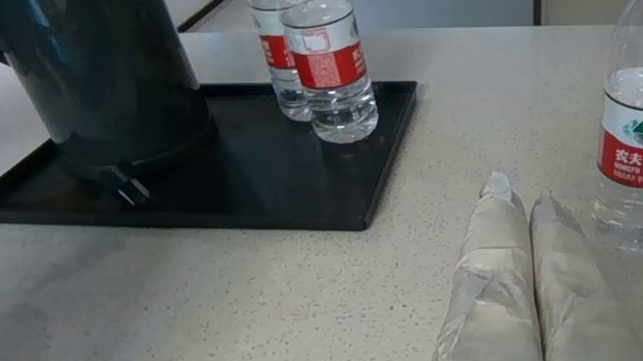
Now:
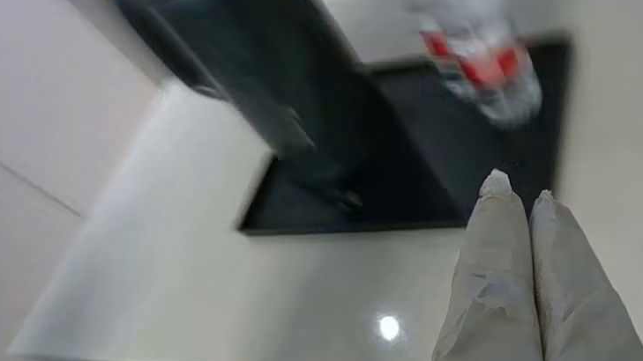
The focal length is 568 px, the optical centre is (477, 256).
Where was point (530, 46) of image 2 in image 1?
[375, 90]
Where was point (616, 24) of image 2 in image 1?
[460, 84]
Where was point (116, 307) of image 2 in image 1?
out of view
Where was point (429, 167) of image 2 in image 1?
[245, 177]
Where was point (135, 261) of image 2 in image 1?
out of view
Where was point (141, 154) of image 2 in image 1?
out of view
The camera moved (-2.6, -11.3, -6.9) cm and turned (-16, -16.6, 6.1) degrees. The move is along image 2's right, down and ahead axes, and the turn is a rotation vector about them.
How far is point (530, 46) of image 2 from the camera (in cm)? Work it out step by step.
Match in image 1: (375, 90)
Lens distortion: small
Corrected for the turn = (375, 90) rotated by (16, 16.6, -6.1) degrees = (511, -94)
Disparity in y = -94 - 46 = -140 px
Pixels from centre = -94 - 256 = -350 px
Depth = (focal length · move down - pixels from centre · move ahead) / disparity = (568 · (-11.3) - (-350) · (-6.9)) / (-140) = (-6418.4 - 2415) / (-140) = -8833.4 / (-140) = 63.1 cm
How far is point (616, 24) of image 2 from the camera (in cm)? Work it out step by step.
Match in image 1: (460, 84)
Lens distortion: small
Corrected for the turn = (460, 84) rotated by (16, 16.6, -6.1) degrees = (607, -127)
Disparity in y = -127 - 24 = -151 px
Pixels from centre = -127 - 256 = -383 px
Depth = (focal length · move down - pixels from centre · move ahead) / disparity = (568 · (-11.3) - (-383) · (-6.9)) / (-151) = (-6418.4 - 2642.7) / (-151) = -9061.1 / (-151) = 60.0 cm
